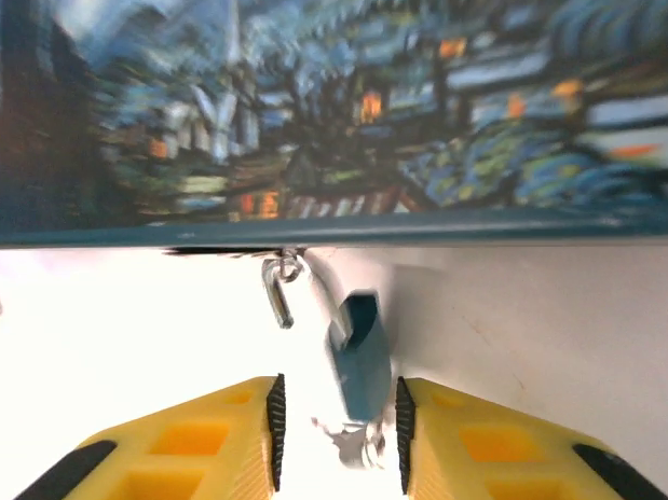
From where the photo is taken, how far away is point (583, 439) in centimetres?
6.6

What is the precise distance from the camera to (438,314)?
0.12m

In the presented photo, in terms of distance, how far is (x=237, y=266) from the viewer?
0.16m

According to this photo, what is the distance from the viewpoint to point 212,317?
16.3 cm

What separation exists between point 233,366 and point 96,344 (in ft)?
0.29

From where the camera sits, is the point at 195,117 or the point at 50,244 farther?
the point at 50,244

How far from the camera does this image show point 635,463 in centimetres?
9.4

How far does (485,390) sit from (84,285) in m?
0.19

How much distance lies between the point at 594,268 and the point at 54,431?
0.842 feet

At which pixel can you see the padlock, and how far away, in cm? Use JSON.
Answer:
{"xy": [359, 366], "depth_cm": 9.9}

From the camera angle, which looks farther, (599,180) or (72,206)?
(72,206)

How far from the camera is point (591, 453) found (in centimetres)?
6.2

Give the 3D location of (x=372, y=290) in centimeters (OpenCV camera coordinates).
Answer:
(1.2, 1.2, 12.9)

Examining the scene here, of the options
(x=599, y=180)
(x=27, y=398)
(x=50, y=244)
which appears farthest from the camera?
(x=27, y=398)

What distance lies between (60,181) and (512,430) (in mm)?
93

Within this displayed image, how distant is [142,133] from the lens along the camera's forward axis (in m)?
0.07

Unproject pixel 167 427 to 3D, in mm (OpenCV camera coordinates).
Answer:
(-28, 29, 70)

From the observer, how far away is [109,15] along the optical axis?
0.07 metres
